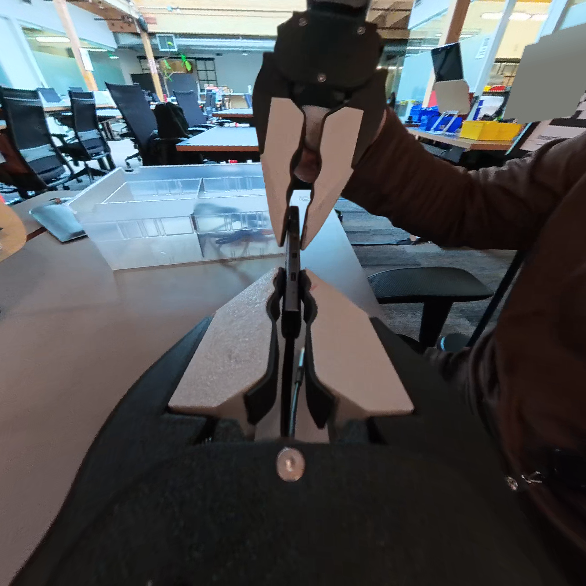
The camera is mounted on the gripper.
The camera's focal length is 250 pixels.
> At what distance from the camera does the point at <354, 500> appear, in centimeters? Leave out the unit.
4.5
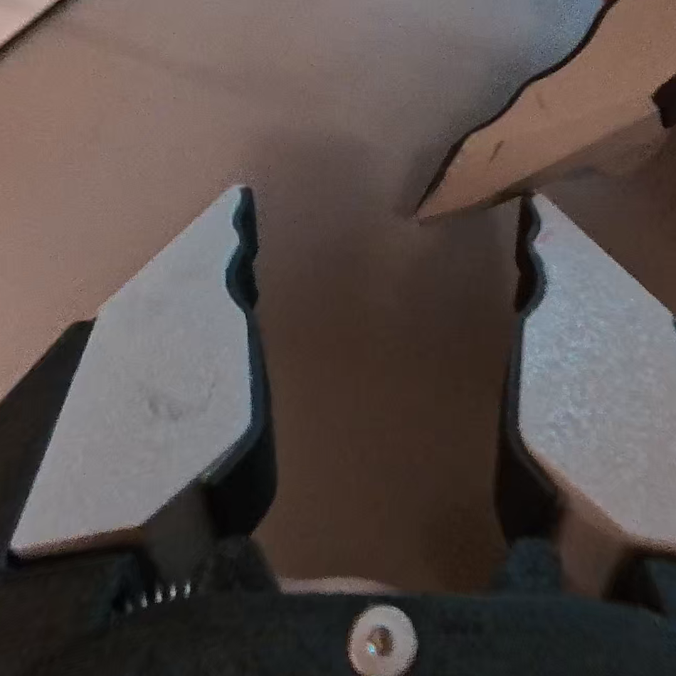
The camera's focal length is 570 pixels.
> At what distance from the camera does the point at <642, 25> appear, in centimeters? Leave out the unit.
11.1
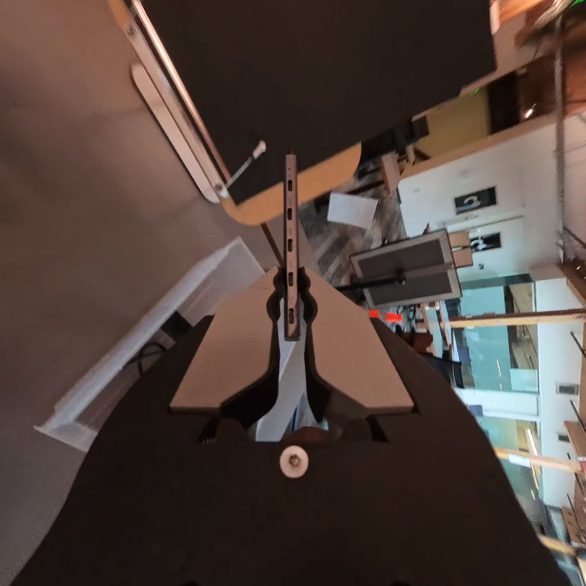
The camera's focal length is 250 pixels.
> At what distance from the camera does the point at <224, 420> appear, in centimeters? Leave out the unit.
6.0
